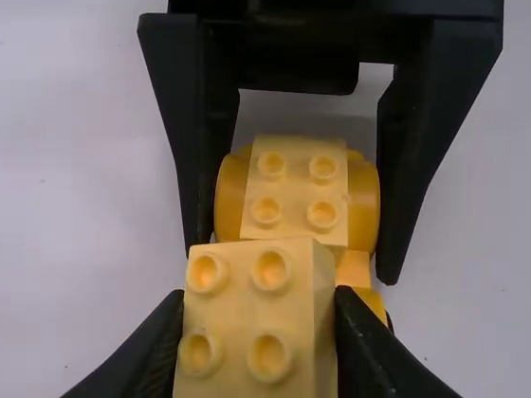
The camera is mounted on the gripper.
end effector tip to the paler yellow block at x=258, y=338 distance:
2 cm
